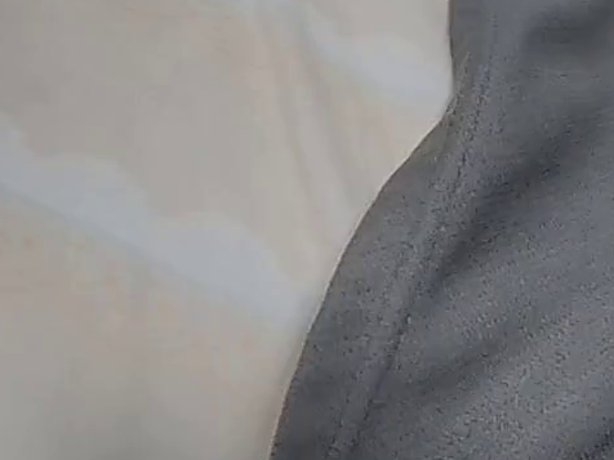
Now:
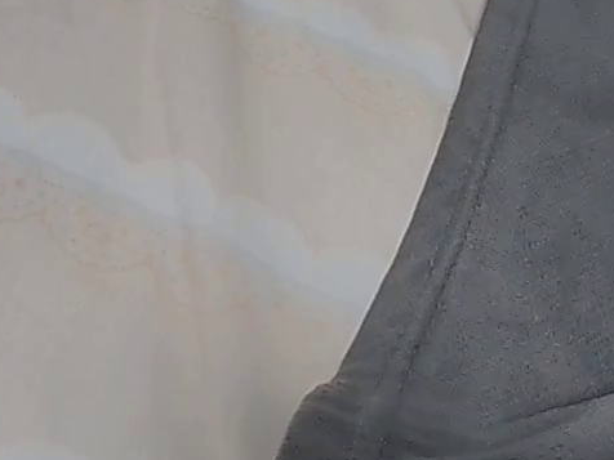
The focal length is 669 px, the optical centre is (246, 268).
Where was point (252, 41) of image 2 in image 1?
out of view
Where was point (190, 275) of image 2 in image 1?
out of view
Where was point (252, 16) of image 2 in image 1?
out of view
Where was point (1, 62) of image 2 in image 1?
out of view
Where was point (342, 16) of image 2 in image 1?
out of view
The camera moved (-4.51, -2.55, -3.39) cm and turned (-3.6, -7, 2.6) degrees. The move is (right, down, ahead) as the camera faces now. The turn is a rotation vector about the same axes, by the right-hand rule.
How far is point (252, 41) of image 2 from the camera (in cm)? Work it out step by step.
Match in image 1: out of view, so can't triangulate
Depth by eye ≈ 18.4 cm
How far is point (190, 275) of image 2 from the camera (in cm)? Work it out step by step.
Match in image 1: out of view, so can't triangulate
Depth by eye ≈ 16.0 cm
